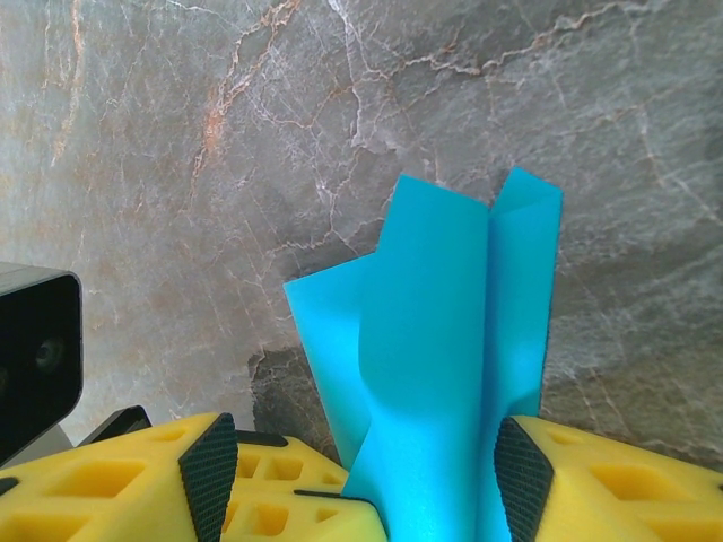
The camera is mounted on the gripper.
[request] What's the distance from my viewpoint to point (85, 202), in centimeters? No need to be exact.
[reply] Estimated at 24cm.
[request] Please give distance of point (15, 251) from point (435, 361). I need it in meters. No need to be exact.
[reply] Around 0.45m.
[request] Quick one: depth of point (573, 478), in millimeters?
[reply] Its depth is about 65mm.
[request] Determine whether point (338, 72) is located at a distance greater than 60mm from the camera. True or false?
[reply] True.
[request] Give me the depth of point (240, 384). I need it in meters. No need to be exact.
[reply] Its depth is about 0.17m.
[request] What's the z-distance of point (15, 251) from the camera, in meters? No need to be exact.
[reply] Point (15, 251) sits about 0.39m away.
